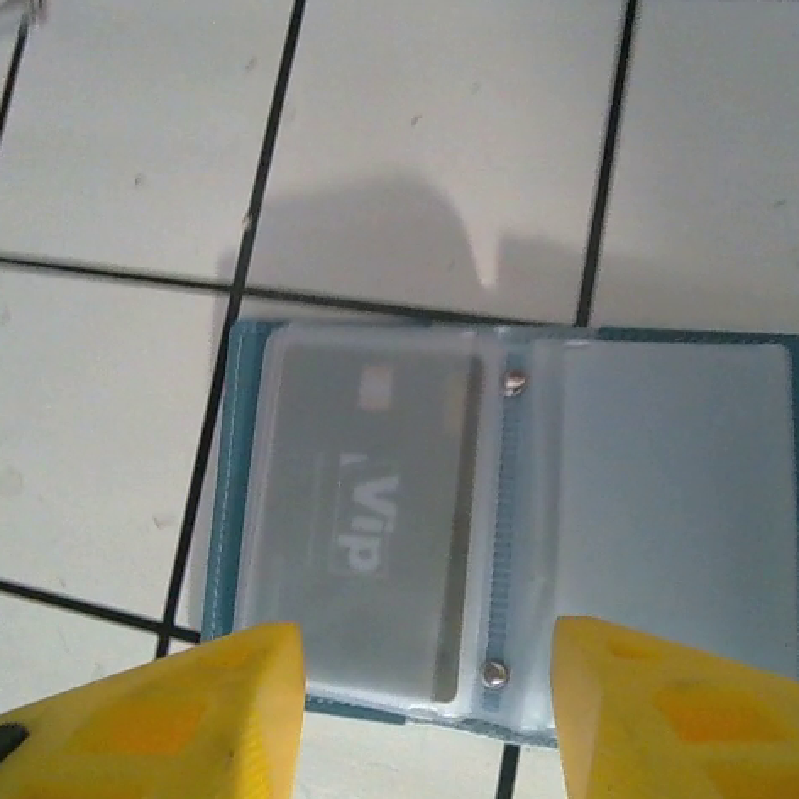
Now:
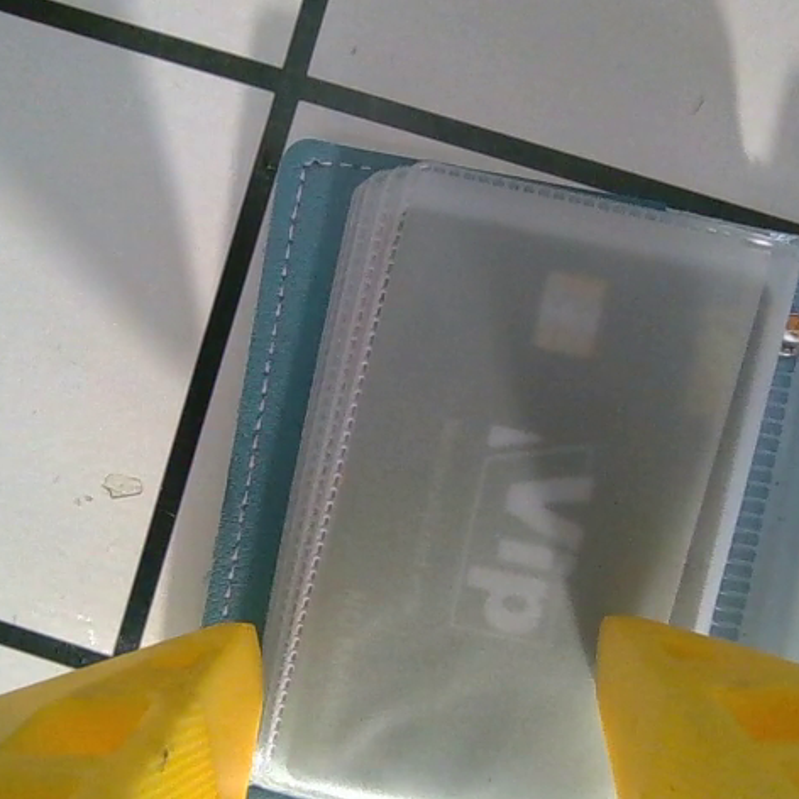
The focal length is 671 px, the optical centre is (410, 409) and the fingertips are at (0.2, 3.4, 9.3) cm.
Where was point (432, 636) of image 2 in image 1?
[320, 578]
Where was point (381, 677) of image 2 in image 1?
[296, 605]
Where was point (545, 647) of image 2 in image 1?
[385, 576]
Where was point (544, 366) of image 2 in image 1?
[365, 418]
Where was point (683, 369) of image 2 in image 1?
[441, 411]
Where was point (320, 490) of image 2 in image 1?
[257, 503]
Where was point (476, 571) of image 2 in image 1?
[341, 537]
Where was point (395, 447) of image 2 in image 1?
[292, 473]
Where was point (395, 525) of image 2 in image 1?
[295, 517]
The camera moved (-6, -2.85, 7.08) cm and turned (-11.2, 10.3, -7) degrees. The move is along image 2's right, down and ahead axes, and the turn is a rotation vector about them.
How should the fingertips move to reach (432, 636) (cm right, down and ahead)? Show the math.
Same point in image 1: (320, 578)
Lens distortion: small
Corrected for the turn = (320, 578) rotated by (11.2, -10.3, 7) degrees = (185, 428)
Disparity in x = 185 - 432 = -247 px
Pixels from centre = 185 - 410 = -225 px
Depth = (focal length * move right - pixels from centre * move ahead) / disparity = (671 * (-6) - (-225) * 7.08) / (-247) = (-4026 - (-1593)) / (-247) = -2433 / (-247) = 9.9 cm
Right of the camera = (x - centre x) * depth / focal length = (432 - 410) * 9.9 / 671 = 0.3 cm
Down from the camera = (y - centre y) * depth / focal length = (636 - 409) * 9.9 / 671 = 3.3 cm
From the fingertips = (right, down, depth) - fingertips = (0.3, 3.3, 9.9) - (0.2, 3.4, 9.3) = (0.1, -0.1, 0.6) cm
Between the fingers? maybe
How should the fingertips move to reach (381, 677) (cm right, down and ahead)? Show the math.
Same point in image 1: (296, 605)
Lens distortion: small
Corrected for the turn = (296, 605) rotated by (11.2, -10.3, 7) degrees = (157, 452)
Disparity in y = 452 - 677 = -225 px
Pixels from centre = 452 - 409 = 43 px
Depth = (focal length * move down - pixels from centre * move ahead) / disparity = (671 * (-2.85) - 43 * 7.08) / (-225) = (-1912.35 - 304.44) / (-225) = -2216.79 / (-225) = 9.9 cm
Right of the camera = (x - centre x) * depth / focal length = (381 - 410) * 9.9 / 671 = -0.4 cm
Down from the camera = (y - centre y) * depth / focal length = (677 - 409) * 9.9 / 671 = 4.0 cm
From the fingertips = (right, down, depth) - fingertips = (-0.4, 4.0, 9.9) - (0.2, 3.4, 9.3) = (-0.6, 0.6, 0.6) cm
Between the fingers? yes
